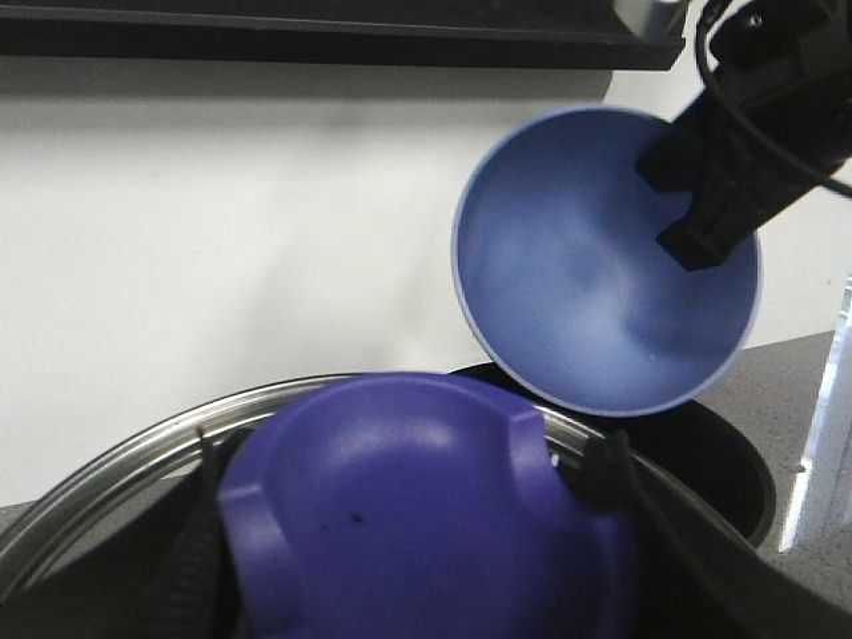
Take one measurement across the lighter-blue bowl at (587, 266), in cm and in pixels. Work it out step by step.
Real size ≈ 14.7 cm
Edges: (502, 143), (698, 393)
Size in the image = √((698 − 502)² + (393 − 143)²) = 318 px
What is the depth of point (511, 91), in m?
0.517
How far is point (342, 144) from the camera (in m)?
0.476
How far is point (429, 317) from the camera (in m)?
0.557
